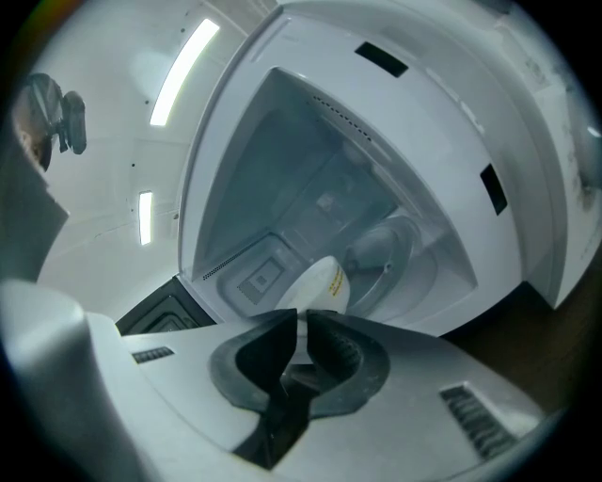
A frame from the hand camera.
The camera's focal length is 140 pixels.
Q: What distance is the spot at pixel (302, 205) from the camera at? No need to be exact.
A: 14 in
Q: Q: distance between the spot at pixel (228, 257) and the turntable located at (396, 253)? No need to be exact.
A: 11 in
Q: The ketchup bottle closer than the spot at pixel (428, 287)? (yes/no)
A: no ketchup bottle in this image
